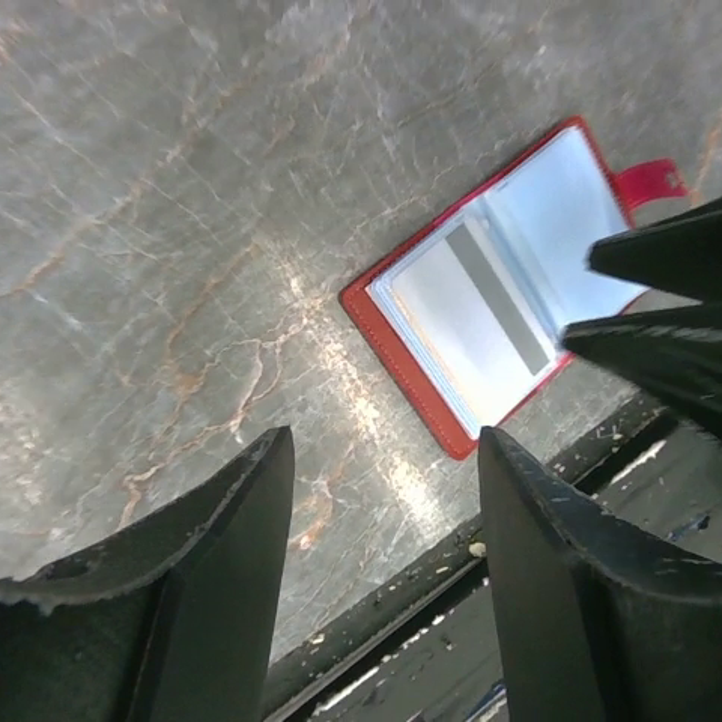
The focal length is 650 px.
How far away along the pointing direction is the card holder at [461, 307] from the gripper fingertips in centimeters? No need to be exact. Leave out the unit.
Answer:
14
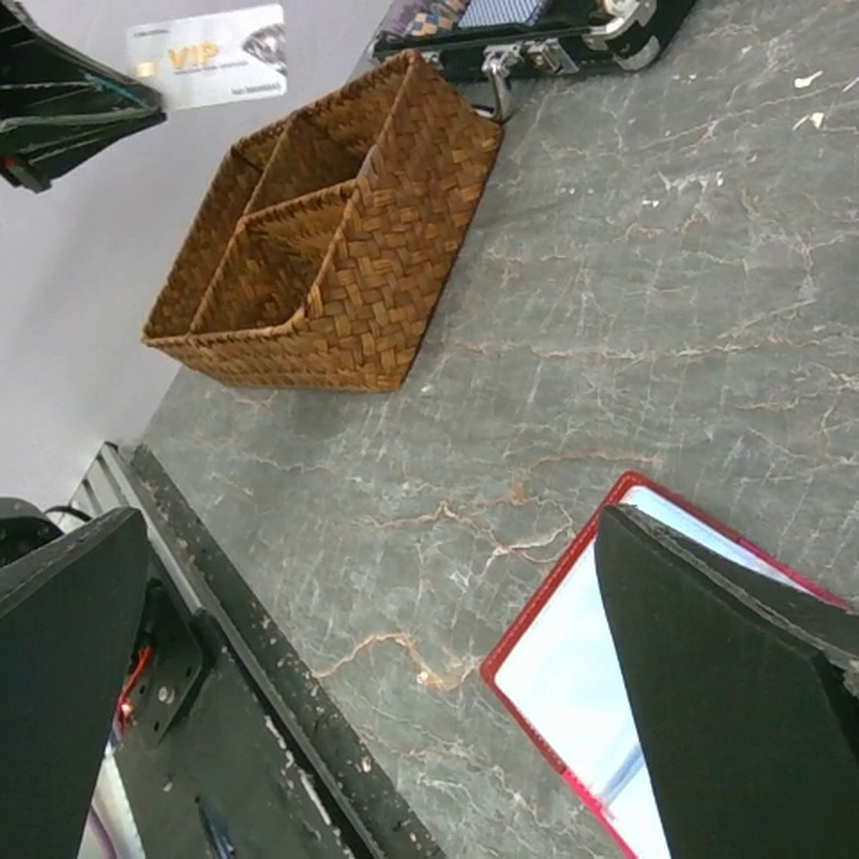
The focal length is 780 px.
How far away along the pointing direction is the wicker basket at [335, 251] from the gripper fingertips in centimeters? No need to be exact. Leave out the unit.
Answer:
26
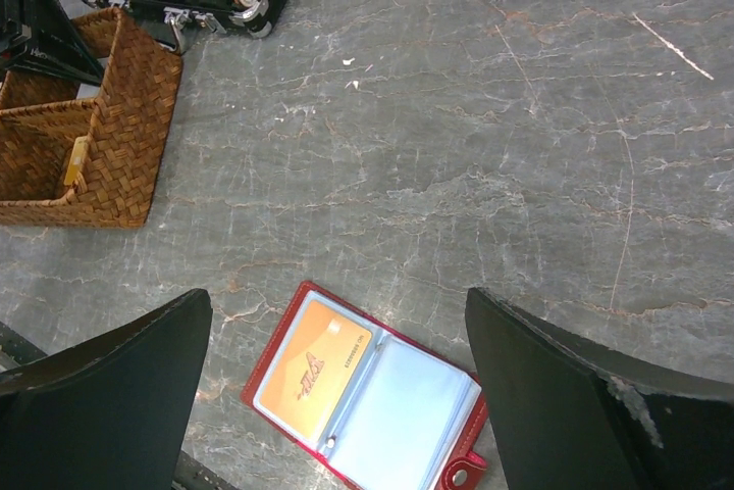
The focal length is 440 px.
How far away along the pointing direction is the card holder at [363, 397] from the gripper fingertips in centimeters? No need to be exact. Leave out the unit.
Answer:
3
